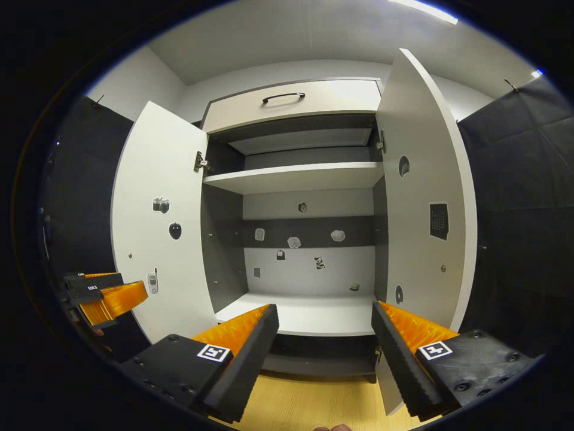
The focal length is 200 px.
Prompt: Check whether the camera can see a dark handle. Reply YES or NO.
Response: YES

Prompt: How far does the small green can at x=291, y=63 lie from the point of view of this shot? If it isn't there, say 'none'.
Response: none

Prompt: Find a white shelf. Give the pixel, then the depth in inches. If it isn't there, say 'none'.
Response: x=295, y=175, 21.2 in

